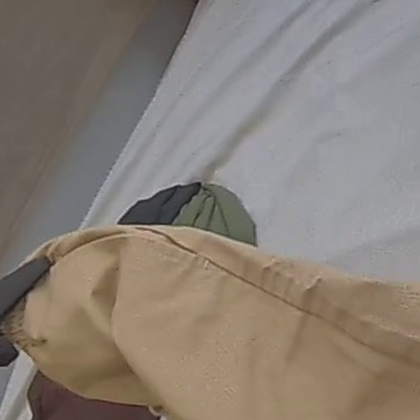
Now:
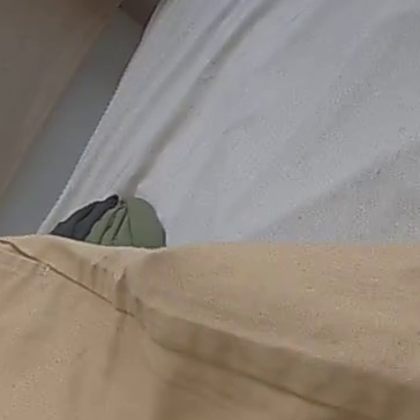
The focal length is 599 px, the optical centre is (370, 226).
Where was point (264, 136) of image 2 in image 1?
[361, 154]
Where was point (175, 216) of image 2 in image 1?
[267, 211]
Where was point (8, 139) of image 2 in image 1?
[64, 104]
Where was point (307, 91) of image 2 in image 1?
[403, 120]
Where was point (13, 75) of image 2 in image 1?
[69, 42]
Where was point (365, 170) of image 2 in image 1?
out of view
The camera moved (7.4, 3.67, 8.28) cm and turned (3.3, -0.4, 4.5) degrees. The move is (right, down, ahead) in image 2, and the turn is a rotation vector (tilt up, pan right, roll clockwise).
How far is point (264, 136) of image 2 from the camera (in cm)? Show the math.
In image 1: (361, 154)
Lens distortion: small
With the camera's turn undone = (361, 154) rotated by (-3.3, 0.4, -4.5) degrees = (361, 190)
Parallax in x = 361 - 264 = 97 px
Pixels from centre = 361 - 370 = -9 px
Depth = (focal length * move right - pixels from centre * move ahead) / parallax = (599 * 7.4 - (-9) * 8.28) / 97 = (4432.6 - (-74.52)) / 97 = 4507.12 / 97 = 46.5 cm
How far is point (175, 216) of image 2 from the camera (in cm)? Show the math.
In image 1: (267, 211)
Lens distortion: too large to triangulate
Estimated depth ≈ 53.0 cm
